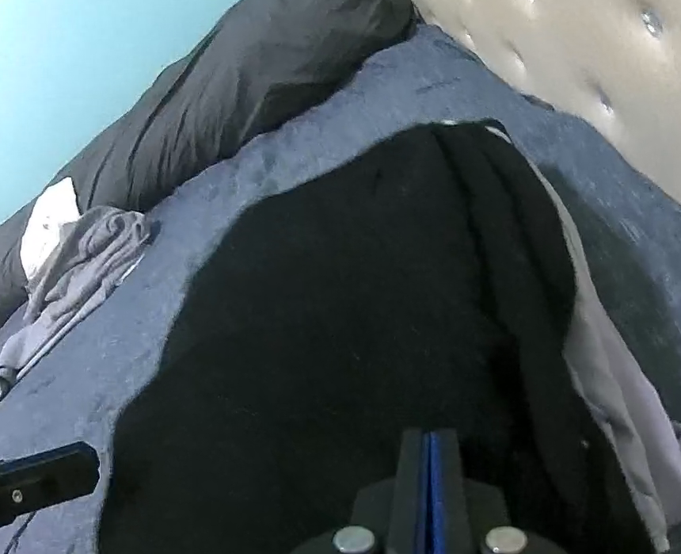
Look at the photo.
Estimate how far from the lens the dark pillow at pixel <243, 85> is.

90.7 cm

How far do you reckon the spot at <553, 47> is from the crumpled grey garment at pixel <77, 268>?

97.7 cm

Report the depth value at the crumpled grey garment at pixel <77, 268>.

96.2 cm

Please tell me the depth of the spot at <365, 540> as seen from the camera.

7.4 cm

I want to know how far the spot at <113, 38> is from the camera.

108.1 cm

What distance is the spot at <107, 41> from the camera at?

108.2 cm

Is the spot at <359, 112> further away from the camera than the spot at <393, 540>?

Yep

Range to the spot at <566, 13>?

33.3 cm

